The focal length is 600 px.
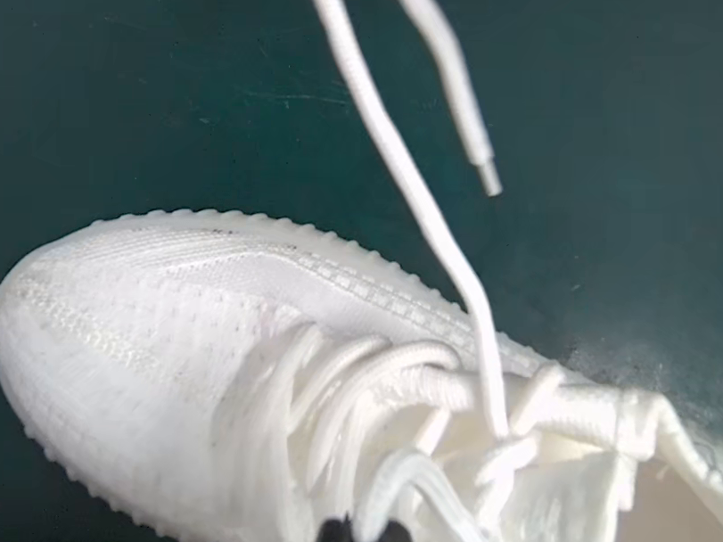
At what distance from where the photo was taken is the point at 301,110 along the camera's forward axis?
223 millimetres

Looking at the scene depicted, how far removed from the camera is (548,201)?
221 mm

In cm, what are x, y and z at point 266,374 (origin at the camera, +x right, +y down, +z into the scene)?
(-2.5, 2.4, 15.7)

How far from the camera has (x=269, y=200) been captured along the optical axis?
0.215m

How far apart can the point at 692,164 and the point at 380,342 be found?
15.3 centimetres

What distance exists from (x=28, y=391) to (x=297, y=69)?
0.136 metres

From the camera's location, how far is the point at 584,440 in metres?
0.131

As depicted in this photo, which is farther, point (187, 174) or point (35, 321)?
point (187, 174)

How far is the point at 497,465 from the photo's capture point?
0.128 meters

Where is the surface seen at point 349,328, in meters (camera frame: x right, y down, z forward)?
(-0.003, 0.014, 0.167)

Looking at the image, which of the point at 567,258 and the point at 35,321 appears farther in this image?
the point at 567,258

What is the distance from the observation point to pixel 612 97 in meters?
0.232

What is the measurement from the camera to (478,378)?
14.4cm

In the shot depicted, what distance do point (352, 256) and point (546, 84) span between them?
108 millimetres

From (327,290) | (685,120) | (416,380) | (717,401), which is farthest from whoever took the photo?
(685,120)

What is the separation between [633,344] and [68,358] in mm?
181

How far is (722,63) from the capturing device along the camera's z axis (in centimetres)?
23.8

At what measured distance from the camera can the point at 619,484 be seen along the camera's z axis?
12.0 cm

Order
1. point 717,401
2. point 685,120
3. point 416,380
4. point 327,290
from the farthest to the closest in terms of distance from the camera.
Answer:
point 685,120 → point 717,401 → point 327,290 → point 416,380

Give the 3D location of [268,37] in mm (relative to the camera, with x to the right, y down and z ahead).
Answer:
(-36, -86, 229)

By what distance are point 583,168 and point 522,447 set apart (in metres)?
0.128

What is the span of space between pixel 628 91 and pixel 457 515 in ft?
0.588

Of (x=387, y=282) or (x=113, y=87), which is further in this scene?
(x=113, y=87)
